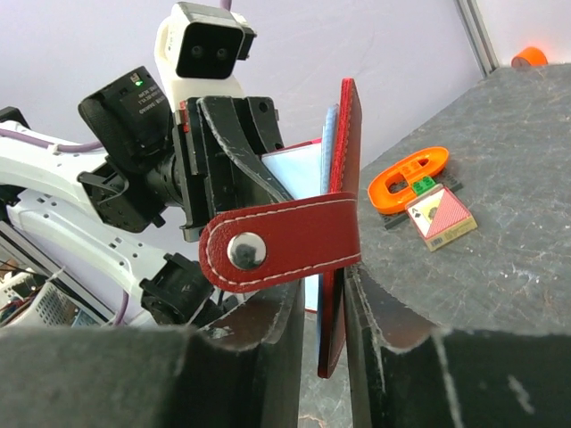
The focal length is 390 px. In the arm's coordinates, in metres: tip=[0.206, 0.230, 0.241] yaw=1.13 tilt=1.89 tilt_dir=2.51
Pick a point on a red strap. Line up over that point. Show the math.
Red strap: at (307, 229)
Going straight down, the gripper lands: below the picture
Error right in the picture ≈ 0.013 m
Error up in the picture ≈ -0.032 m (as if seen from straight overhead; perspective puts the point's pixel above the landing spot)
Picture right, in the arm's axes = (cos(yaw), sin(yaw)) = (cos(1.13), sin(1.13)) = (0.427, 0.904)
Picture up, in the arm's axes = (-sin(yaw), cos(yaw)) = (-0.904, 0.427)
Move = error right * picture right + error up * picture up = 0.013 * (0.427, 0.904) + (-0.032) * (-0.904, 0.427) = (0.034, -0.002) m
Goal = tip + move = (0.206, 0.230) + (0.034, -0.002) = (0.240, 0.228) m
Length of the move = sqrt(0.034^2 + (-0.002)^2) = 0.034 m
Lined up before moving (within 0.02 m)? 0.034 >= 0.02, so no
